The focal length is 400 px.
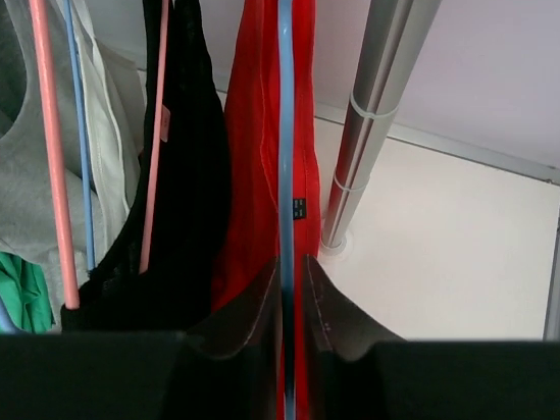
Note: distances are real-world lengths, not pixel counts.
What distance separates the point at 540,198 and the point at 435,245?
0.536ft

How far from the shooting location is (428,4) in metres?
0.11

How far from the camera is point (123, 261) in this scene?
0.541ft

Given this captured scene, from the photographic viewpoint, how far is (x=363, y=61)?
0.467ft

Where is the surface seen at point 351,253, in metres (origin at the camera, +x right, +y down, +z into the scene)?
(0.089, 0.054, 0.490)

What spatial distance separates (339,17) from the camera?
40.3 cm

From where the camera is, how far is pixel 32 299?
42.4 centimetres

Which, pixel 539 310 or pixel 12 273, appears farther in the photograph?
pixel 539 310

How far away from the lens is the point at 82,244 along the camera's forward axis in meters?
0.39

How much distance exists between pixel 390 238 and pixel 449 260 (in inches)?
3.15

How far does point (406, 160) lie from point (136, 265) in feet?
1.44

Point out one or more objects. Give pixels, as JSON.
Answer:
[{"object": "blue hanger", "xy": [287, 162]}]

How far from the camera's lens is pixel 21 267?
414 millimetres

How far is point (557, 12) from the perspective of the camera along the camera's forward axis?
0.33 meters

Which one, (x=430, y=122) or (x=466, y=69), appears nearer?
(x=466, y=69)

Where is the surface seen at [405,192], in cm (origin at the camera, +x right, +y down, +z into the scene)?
(16.6, -2.3, 51.9)

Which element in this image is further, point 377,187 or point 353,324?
point 377,187

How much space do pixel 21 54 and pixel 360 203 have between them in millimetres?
381
